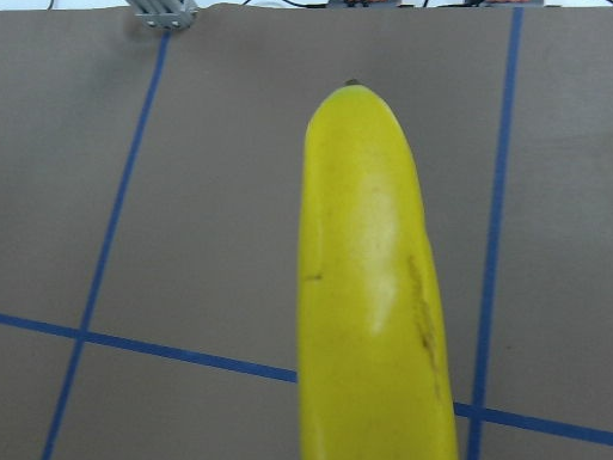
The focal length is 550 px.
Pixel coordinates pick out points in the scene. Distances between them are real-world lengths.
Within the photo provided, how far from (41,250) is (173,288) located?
180 mm

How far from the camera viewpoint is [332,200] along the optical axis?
0.499 feet

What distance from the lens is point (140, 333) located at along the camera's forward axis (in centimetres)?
57.7

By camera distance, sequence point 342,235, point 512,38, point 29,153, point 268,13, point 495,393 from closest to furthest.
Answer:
point 342,235 → point 495,393 → point 512,38 → point 268,13 → point 29,153

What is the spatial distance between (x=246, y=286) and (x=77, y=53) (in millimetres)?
417

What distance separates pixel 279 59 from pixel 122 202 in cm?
24.1

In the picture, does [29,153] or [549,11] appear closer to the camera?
[549,11]

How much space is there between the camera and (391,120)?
174mm

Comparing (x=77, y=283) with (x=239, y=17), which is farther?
(x=239, y=17)

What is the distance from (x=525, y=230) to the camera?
492 millimetres

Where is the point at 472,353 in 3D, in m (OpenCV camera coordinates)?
(0.144, 0.107, 0.473)

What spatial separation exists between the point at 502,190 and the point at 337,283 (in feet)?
1.349

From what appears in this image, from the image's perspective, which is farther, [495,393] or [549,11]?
[549,11]

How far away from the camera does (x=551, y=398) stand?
0.449 meters

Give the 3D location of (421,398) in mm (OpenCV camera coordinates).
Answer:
(27, 40, 129)

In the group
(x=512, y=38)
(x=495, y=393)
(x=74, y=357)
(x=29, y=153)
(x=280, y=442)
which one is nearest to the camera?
(x=495, y=393)

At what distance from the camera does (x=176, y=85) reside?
65.9 centimetres

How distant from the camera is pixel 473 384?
0.466 metres

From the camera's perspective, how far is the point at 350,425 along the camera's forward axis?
0.413ft

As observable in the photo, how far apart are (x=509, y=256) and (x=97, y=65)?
1.839 ft

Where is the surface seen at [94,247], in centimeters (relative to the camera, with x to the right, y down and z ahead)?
(-23.4, 2.0, 62.5)

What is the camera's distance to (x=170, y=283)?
0.589 meters

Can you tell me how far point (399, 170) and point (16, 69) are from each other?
736mm
